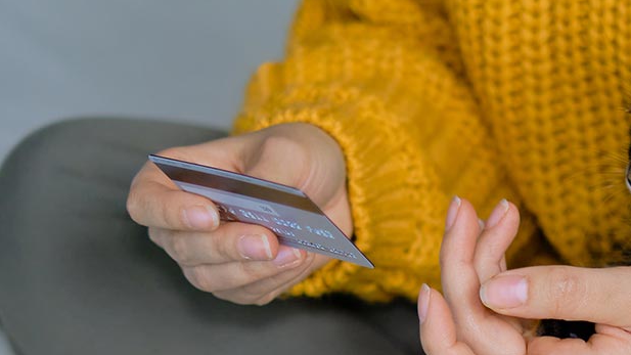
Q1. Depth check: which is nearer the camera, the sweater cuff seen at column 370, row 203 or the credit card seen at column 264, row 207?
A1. credit card

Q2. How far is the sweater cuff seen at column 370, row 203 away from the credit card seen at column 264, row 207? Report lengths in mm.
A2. 144

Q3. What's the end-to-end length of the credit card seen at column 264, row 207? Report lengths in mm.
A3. 89

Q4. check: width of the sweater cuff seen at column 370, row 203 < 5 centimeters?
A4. No

